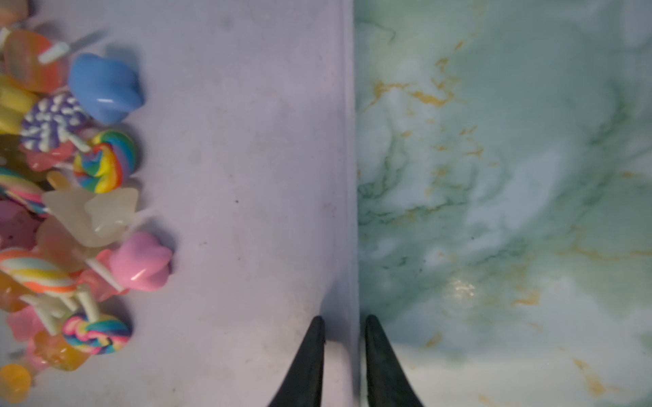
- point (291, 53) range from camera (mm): 86
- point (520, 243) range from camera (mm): 87
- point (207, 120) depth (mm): 94
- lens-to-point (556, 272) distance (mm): 87
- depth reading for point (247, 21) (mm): 86
